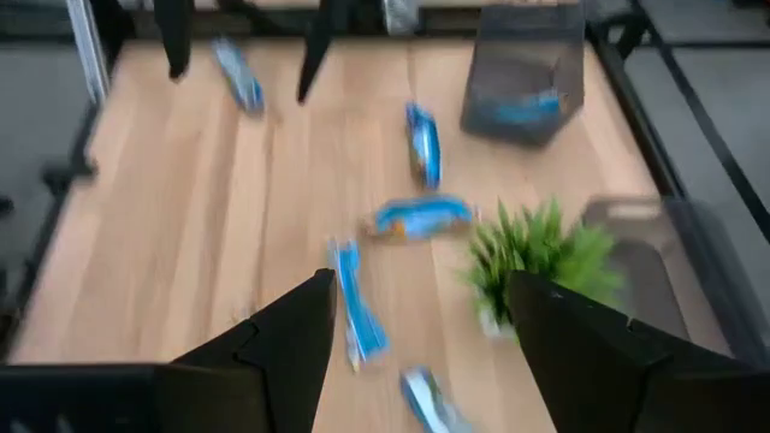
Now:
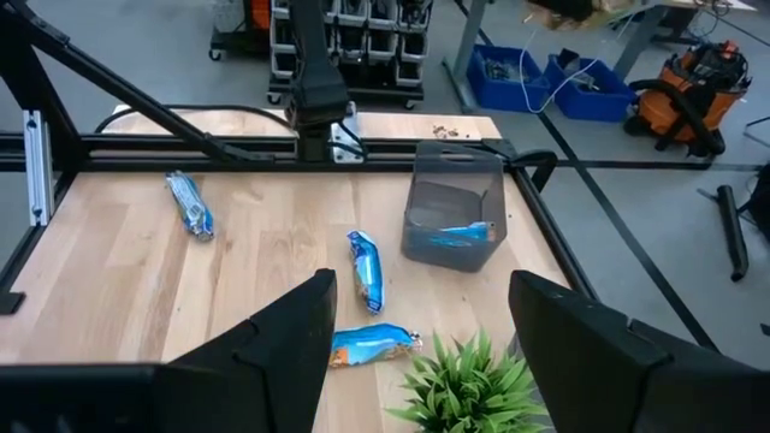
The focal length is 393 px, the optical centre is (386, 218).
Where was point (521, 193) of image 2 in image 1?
[601, 62]
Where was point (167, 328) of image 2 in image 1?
[228, 198]
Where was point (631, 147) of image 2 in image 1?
[734, 21]
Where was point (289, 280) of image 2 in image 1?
[343, 155]
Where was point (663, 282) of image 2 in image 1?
[742, 180]
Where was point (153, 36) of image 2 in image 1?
out of view
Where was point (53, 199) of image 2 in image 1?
[106, 70]
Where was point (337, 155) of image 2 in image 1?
[391, 22]
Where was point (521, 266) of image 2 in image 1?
[593, 145]
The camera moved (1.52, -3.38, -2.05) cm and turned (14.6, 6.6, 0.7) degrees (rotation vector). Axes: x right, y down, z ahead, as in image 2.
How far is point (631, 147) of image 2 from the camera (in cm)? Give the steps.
Same point in image 1: (734, 21)
Lens distortion: small
With the camera's turn undone = (734, 21) rotated by (-14.6, -6.6, -0.7) degrees = (635, 142)
Parallax in y = 142 - 147 = -5 px, too small to triangulate
Depth ≈ 245.2 cm
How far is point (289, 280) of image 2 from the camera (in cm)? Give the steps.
Same point in image 1: (343, 155)
Lens distortion: small
With the camera's turn undone = (343, 155) rotated by (-14.6, -6.6, -0.7) degrees = (297, 256)
Parallax in y = 256 - 280 = -24 px
Pixels from centre = 256 - 218 = 38 px
Depth = (focal length · move down - pixels from centre · move ahead) / parallax = (393 · (-3.38) - 38 · (-2.05)) / (-24) = (-1328.34 - (-77.9)) / (-24) = -1250.44 / (-24) = 52.1 cm
